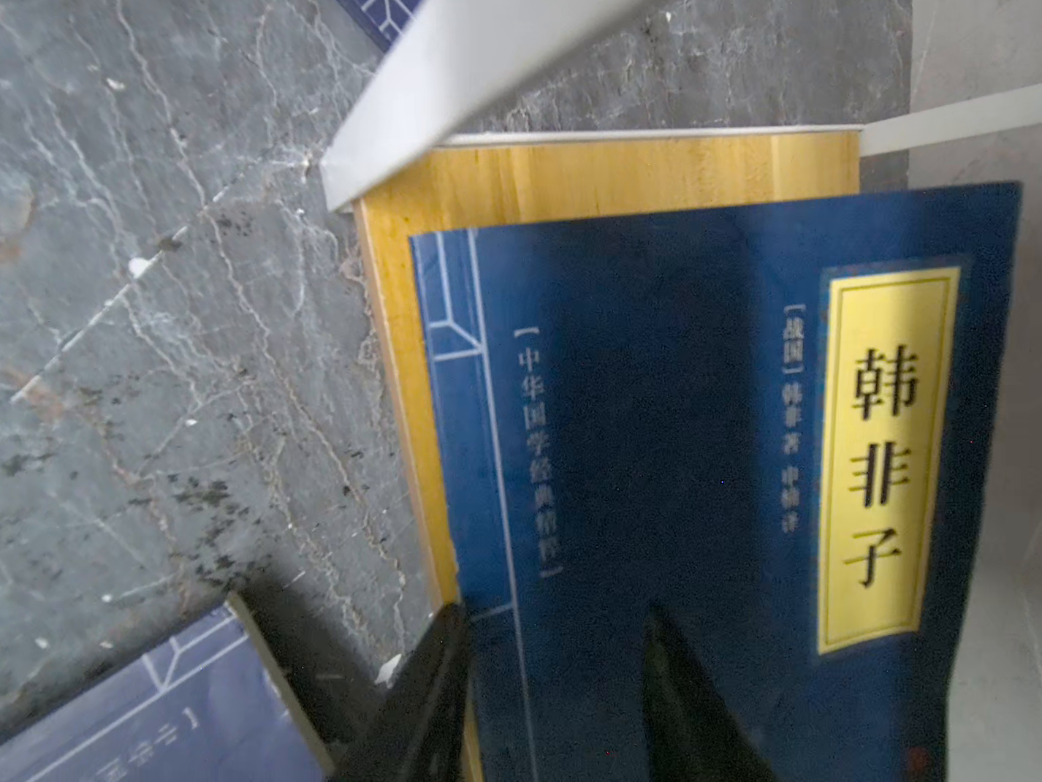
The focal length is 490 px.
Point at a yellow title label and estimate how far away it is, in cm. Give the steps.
Location: (888, 311)
Edges: (874, 638), (895, 272)
Size in pixels = sqrt((895 - 874)^2 + (638 - 272)^2) = 367 px
Real size: about 9.3 cm
Depth = focal length * real size / size in pixels = 490 * 9.3 / 367 = 12.4 cm
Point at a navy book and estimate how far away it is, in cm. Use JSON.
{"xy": [718, 384], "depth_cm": 10.4}
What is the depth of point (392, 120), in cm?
6.6
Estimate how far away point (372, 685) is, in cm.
15.2
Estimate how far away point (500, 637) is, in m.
0.091
